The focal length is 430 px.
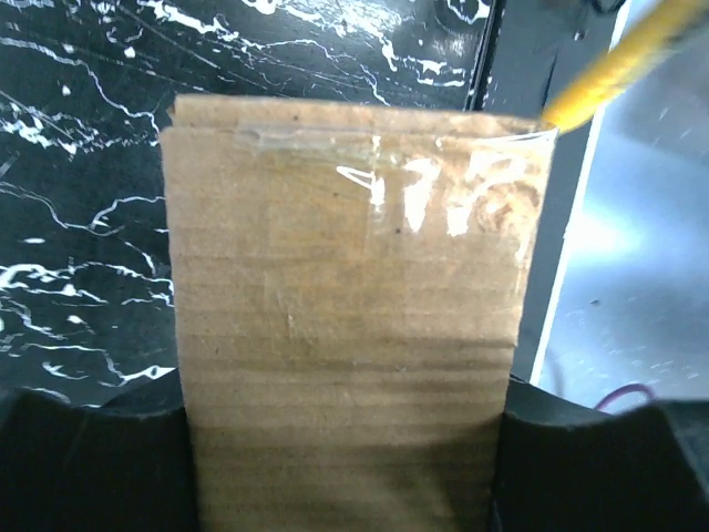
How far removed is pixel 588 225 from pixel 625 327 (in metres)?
0.12

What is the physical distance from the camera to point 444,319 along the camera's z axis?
62 millimetres

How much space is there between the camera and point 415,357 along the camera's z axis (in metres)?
0.06

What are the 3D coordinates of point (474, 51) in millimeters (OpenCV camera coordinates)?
(101, -187, 367)

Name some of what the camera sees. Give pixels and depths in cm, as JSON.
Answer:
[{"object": "yellow utility knife", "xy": [614, 67], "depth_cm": 11.4}]

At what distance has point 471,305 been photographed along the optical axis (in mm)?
62

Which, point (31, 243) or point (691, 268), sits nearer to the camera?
point (31, 243)

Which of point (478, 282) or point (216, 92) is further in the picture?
point (216, 92)

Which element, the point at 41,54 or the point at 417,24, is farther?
the point at 417,24

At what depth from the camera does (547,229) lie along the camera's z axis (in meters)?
0.41

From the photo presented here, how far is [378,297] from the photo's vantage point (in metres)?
0.06

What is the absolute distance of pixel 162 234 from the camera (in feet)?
1.03

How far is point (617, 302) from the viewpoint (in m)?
0.45

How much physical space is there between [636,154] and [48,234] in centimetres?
52.1

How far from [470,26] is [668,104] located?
0.24 m

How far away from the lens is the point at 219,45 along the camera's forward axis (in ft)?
1.01

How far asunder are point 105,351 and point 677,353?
1.899ft

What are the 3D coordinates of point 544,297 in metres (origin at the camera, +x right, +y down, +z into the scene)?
(0.184, 0.027, 0.420)
